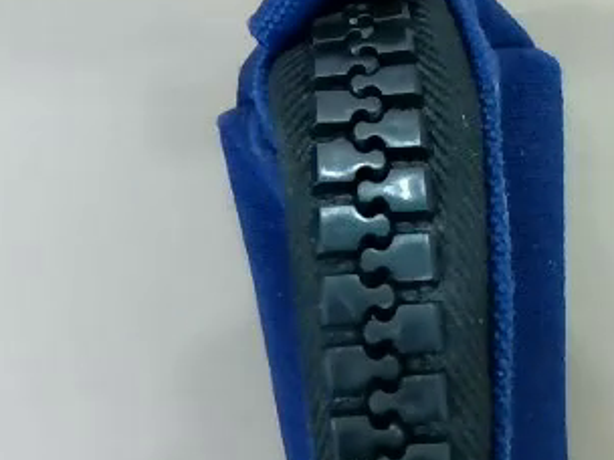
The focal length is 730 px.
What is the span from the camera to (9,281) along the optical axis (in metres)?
0.190

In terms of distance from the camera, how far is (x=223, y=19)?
0.563ft

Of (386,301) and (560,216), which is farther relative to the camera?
(560,216)

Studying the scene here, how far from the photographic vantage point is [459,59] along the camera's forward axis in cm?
7.6

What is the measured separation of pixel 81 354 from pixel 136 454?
0.032 m

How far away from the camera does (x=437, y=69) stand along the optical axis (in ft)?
0.240

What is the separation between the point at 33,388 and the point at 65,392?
0.034ft

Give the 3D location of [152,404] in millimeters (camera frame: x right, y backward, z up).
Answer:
(-42, -189, -46)

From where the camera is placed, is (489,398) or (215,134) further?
(215,134)

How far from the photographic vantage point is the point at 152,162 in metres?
0.180

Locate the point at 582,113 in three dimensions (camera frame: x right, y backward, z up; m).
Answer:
(0.064, -0.162, 0.028)

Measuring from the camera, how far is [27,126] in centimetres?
18.3

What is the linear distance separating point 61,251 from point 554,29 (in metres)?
0.135

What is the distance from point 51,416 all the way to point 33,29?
0.348 ft

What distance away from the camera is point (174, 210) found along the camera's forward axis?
180 millimetres

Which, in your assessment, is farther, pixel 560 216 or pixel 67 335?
pixel 67 335

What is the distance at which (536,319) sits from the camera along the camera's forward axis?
5.68 inches

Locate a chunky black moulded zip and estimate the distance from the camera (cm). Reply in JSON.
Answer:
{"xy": [388, 331], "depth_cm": 6.9}
